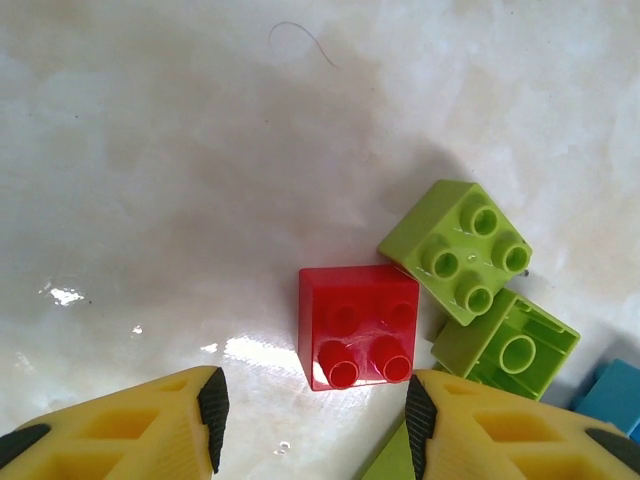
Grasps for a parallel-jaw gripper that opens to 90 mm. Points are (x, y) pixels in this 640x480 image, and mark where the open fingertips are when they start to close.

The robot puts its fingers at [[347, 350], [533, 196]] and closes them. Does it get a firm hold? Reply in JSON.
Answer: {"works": false, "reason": "finger_hits_object"}

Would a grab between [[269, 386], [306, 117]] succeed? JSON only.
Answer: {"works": false, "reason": "slips"}

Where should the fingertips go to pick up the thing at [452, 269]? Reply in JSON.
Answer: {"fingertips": [[413, 385], [461, 145]]}

